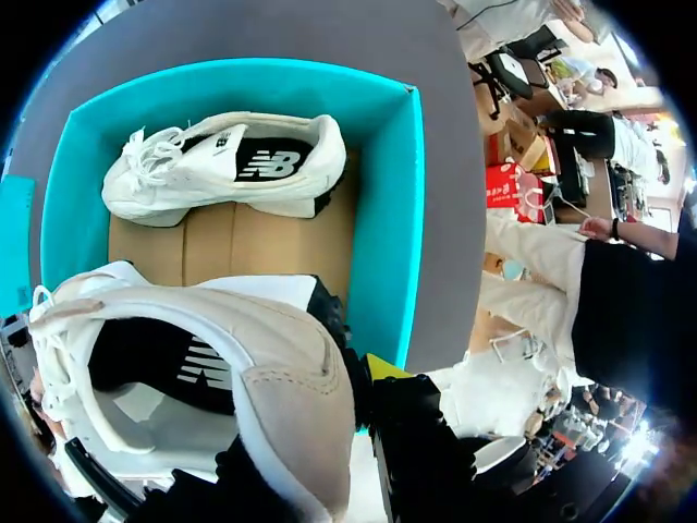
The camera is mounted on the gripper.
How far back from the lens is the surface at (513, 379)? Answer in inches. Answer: I'd estimate 63.2 in.
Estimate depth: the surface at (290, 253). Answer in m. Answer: 0.262 m, roughly.
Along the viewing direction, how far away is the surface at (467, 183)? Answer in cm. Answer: Its depth is about 32.5 cm.
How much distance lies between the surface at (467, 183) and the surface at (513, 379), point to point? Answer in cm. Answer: Somewhere around 228.2 cm.
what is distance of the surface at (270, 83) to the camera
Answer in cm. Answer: The depth is 13.7 cm.
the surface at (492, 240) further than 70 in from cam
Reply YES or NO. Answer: NO.
